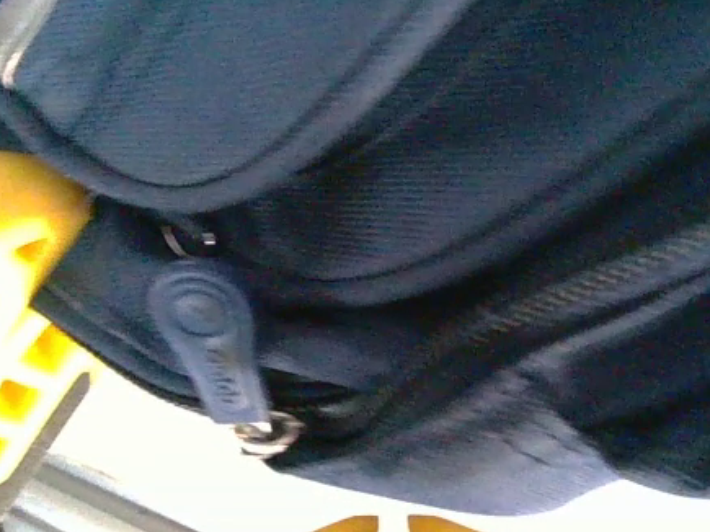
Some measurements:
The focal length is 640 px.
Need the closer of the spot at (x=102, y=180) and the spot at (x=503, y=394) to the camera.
The spot at (x=503, y=394).
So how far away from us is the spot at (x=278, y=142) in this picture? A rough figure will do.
Approx. 9 centimeters.
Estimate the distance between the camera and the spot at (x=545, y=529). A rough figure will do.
Approx. 16 centimeters.
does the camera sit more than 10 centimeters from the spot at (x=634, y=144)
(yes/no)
No.
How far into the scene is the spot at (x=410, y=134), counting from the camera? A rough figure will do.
Approx. 9 centimeters.
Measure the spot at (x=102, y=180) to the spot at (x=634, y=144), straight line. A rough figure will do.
Approx. 8 centimeters.
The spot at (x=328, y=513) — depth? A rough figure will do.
Approx. 20 centimeters.
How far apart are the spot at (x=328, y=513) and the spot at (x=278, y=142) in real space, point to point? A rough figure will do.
Approx. 15 centimeters.
